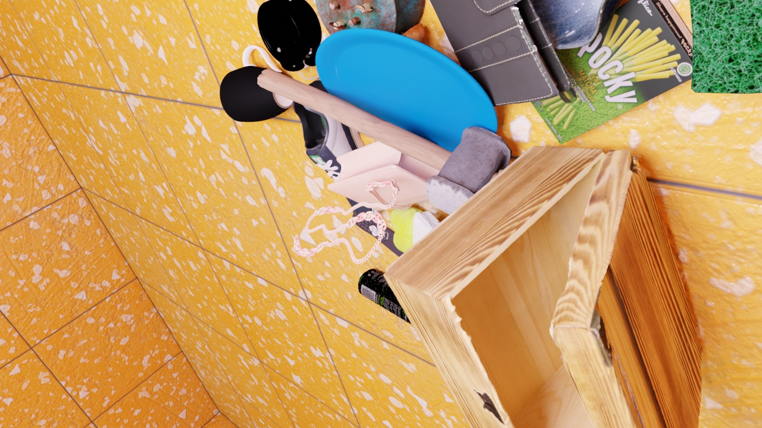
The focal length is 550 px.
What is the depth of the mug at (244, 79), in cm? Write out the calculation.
Edges: (256, 45), (256, 121)
Actual size ≈ 12.0 cm
Apparent size = 121 - 45 = 76 px
Distance = focal length · actual size / apparent size = 550 · 12.0 / 76 = 86.8 cm
